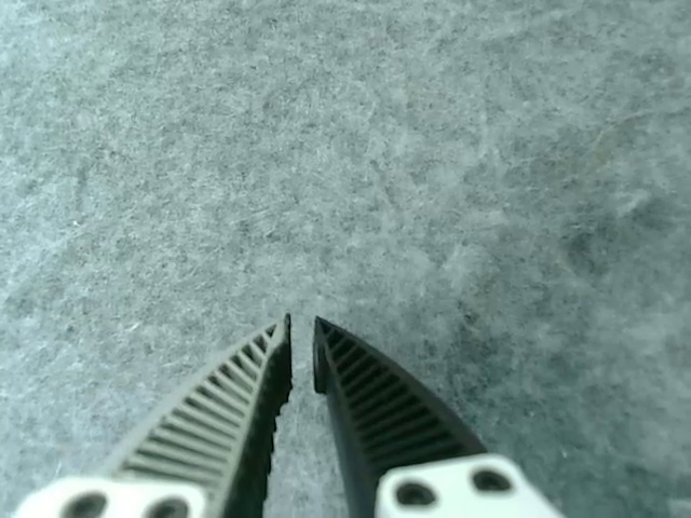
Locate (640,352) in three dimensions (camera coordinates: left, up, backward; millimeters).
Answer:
(-96, -29, -158)

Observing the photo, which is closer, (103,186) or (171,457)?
(171,457)

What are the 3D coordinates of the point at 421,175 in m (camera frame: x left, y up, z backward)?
(-0.029, 0.032, -0.180)

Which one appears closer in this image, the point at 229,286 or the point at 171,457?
the point at 171,457

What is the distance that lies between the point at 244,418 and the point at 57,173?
0.507 ft

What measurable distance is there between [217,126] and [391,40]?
0.252ft

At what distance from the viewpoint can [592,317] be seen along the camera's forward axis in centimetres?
16.2

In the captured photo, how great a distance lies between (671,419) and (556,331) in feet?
0.14

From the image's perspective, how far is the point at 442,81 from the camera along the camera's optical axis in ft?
0.61

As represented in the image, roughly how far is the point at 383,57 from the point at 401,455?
0.16 m

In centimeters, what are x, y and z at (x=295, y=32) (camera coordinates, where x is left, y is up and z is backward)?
(2.0, 9.3, -19.7)

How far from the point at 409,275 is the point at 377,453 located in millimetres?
91

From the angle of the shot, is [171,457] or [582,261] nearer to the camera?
[171,457]

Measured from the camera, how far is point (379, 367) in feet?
0.37

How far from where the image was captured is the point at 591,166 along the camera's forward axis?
0.571 feet

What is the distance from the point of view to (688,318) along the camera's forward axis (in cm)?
15.8

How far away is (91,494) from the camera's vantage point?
70 millimetres

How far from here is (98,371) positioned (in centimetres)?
17.6

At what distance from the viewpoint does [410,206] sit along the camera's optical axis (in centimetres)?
17.7

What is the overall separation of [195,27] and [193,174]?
0.213ft

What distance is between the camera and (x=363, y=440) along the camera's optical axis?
9.2cm
